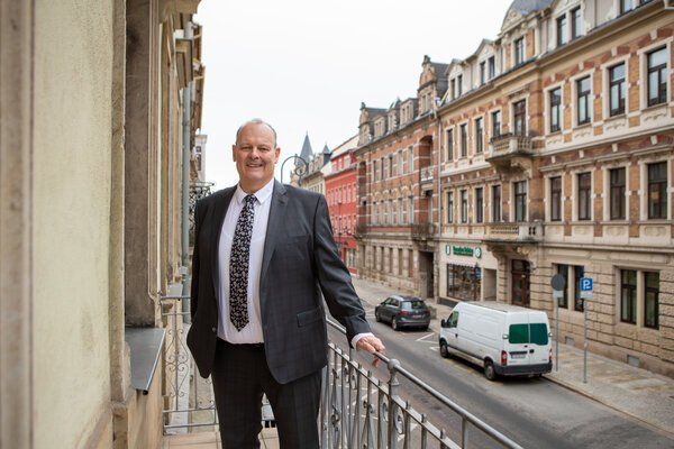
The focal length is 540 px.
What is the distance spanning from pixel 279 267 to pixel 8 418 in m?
1.65

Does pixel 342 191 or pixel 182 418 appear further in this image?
pixel 342 191

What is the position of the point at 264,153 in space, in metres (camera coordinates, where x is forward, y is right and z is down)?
(2.85, -0.38, -0.37)

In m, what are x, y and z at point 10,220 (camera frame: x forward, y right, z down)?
(1.13, -0.68, -0.01)

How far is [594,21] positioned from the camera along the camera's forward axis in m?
19.1

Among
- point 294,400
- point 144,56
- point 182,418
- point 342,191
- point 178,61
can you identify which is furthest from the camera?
point 342,191

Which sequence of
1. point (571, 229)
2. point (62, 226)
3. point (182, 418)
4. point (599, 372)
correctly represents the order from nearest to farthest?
1. point (62, 226)
2. point (182, 418)
3. point (599, 372)
4. point (571, 229)

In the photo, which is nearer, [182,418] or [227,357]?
[227,357]

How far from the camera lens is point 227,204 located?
2.97 m

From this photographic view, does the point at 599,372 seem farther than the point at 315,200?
Yes

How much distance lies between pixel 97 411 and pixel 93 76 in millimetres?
1284

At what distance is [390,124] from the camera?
1606 inches

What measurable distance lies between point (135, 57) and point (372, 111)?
4596 centimetres

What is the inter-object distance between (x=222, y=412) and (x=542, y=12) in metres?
22.9

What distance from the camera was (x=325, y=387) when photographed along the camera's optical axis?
412 centimetres

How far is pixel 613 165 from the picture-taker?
18.2 meters

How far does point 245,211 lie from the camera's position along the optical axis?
2.87 m

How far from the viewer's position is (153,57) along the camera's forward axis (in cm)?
447

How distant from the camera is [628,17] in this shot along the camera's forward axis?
1716cm

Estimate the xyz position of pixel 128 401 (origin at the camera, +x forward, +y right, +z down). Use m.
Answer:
(2.52, -0.96, 0.82)

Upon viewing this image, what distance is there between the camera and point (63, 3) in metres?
1.55

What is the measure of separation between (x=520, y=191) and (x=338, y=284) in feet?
74.1

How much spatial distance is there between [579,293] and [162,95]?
1799cm
